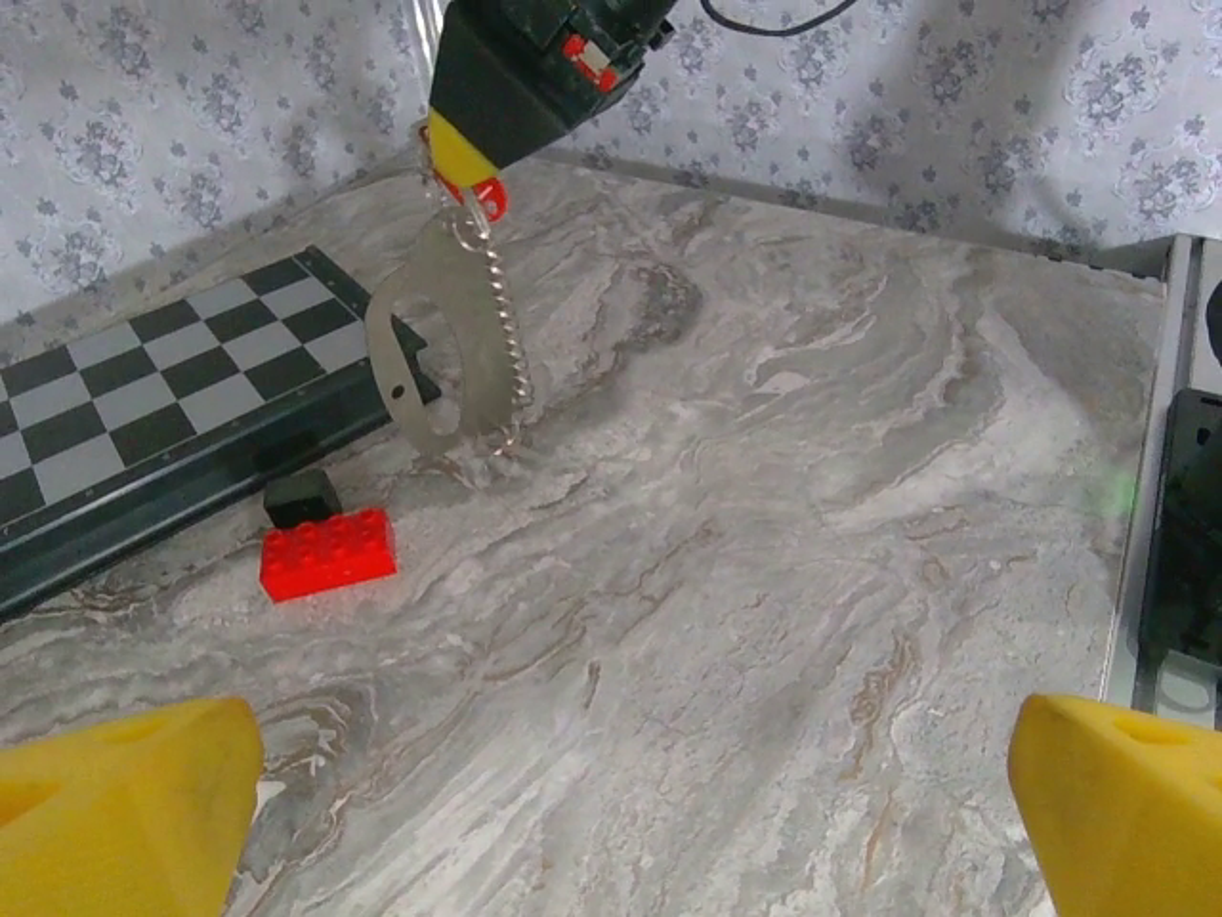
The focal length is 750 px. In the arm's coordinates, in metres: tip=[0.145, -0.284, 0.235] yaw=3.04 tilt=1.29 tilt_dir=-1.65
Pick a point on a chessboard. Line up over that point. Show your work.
Chessboard: at (159, 419)
Spot straight below the gripper: below the image
Offset right in the image ≈ -0.283 m
Offset up in the image ≈ 0.287 m
Image right, in the arm's axes = (cos(yaw), sin(yaw)) = (cos(3.04), sin(3.04)) = (-0.995, 0.101)
Image up, in the arm's axes = (-sin(yaw), cos(yaw)) = (-0.101, -0.995)
Move = offset right * image right + offset up * image up = -0.283 * (-0.995, 0.101) + 0.287 * (-0.101, -0.995) = (0.253, -0.314) m
Goal = tip + move = (0.145, -0.284) + (0.253, -0.314) = (0.398, -0.598) m
Distance to move = sqrt(0.253^2 + (-0.314)^2) = 0.403 m
Already lined up (within 0.02 m)? 0.403 >= 0.02, so no
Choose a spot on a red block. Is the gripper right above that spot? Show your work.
Red block: at (312, 558)
Spot straight below the gripper: below the image
Offset right in the image ≈ -0.171 m
Offset up in the image ≈ 0.198 m
Image right, in the arm's axes = (cos(yaw), sin(yaw)) = (cos(3.04), sin(3.04)) = (-0.995, 0.101)
Image up, in the arm's axes = (-sin(yaw), cos(yaw)) = (-0.101, -0.995)
Move = offset right * image right + offset up * image up = -0.171 * (-0.995, 0.101) + 0.198 * (-0.101, -0.995) = (0.150, -0.214) m
Goal = tip + move = (0.145, -0.284) + (0.150, -0.214) = (0.295, -0.498) m
Distance to move = sqrt(0.150^2 + (-0.214)^2) = 0.261 m
Lined up (within 0.02 m)? 0.261 >= 0.02, so no
